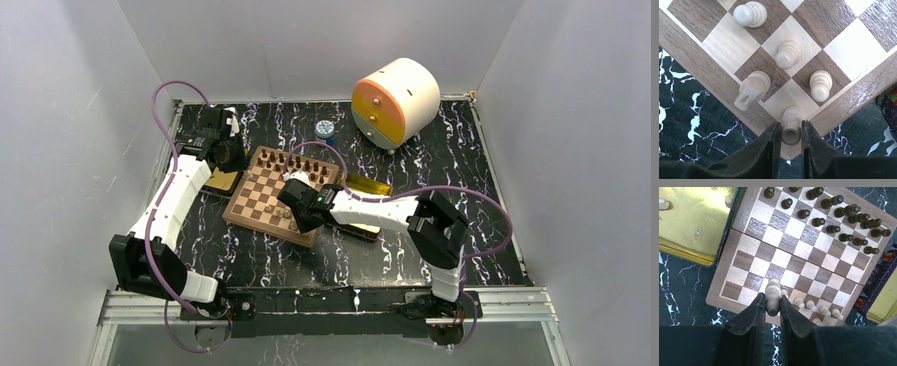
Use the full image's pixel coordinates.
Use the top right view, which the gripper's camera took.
What's the depth to the pale tan knight at (751, 91), in centimetres? Digits only. Answer: 13.1
What's the depth to the spot at pixel (750, 63), in centimetres? Digits only. Answer: 16.1
What's the depth to the spot at pixel (679, 107), in centimetres? Digits only. Answer: 21.5
